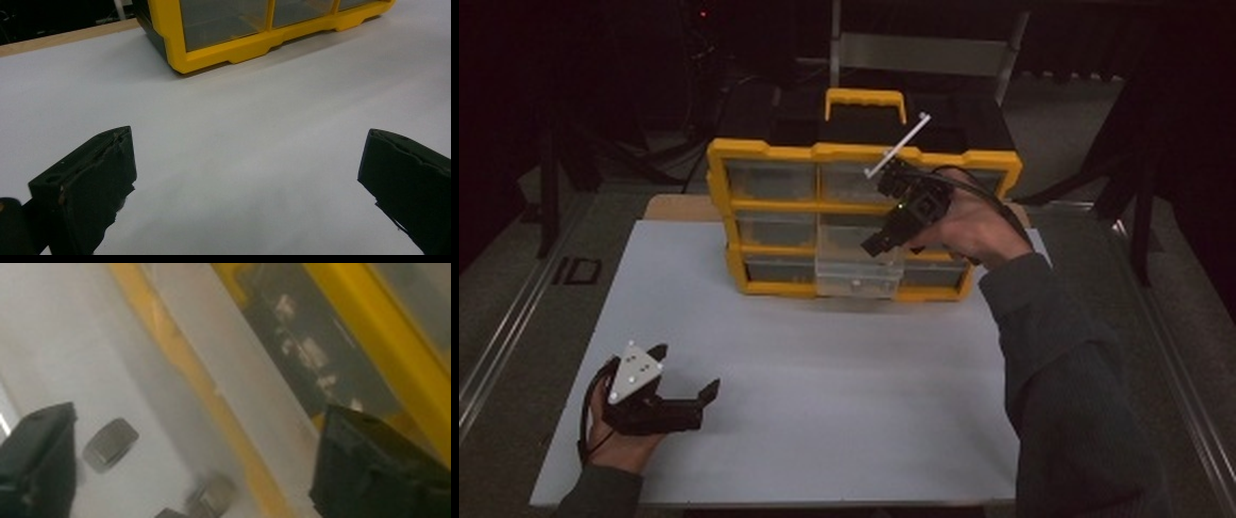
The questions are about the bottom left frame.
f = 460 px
Depth-wise, the spot at pixel (87, 367) or the spot at pixel (40, 449): which comes first?
Options: the spot at pixel (40, 449) | the spot at pixel (87, 367)
Answer:
the spot at pixel (40, 449)
Depth-wise, the spot at pixel (40, 430) or the spot at pixel (251, 276): which comes first?
Options: the spot at pixel (251, 276) | the spot at pixel (40, 430)
Answer:
the spot at pixel (40, 430)
Depth-wise, the spot at pixel (405, 502) or the spot at pixel (178, 500): which comes first?
Options: the spot at pixel (405, 502) | the spot at pixel (178, 500)
Answer:
the spot at pixel (405, 502)
what's the real distance the spot at pixel (178, 500) to the spot at pixel (13, 502)
Options: 25.2 centimetres | 12.4 centimetres | 51.1 centimetres
Answer:
25.2 centimetres
Need depth of the spot at pixel (13, 502) from the camera.
Options: 13.3 centimetres | 27.3 centimetres | 6.4 centimetres | 3.1 centimetres
Answer:
6.4 centimetres
For the log: distance between the spot at pixel (251, 276) and the spot at pixel (40, 449)?
Options: 11.9 centimetres | 17.3 centimetres
Answer:
17.3 centimetres
Checking: how far is the spot at pixel (40, 430) from the spot at pixel (405, 502)?
Options: 6.4 centimetres | 12.2 centimetres | 23.3 centimetres | 44.6 centimetres
Answer:
6.4 centimetres
